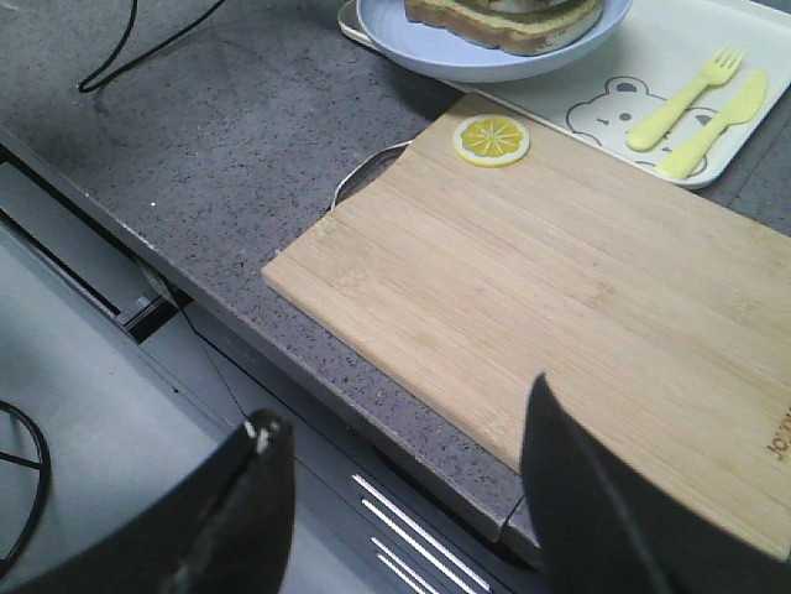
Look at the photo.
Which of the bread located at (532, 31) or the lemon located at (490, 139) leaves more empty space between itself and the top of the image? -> the lemon
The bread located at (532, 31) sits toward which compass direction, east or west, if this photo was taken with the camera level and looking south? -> west
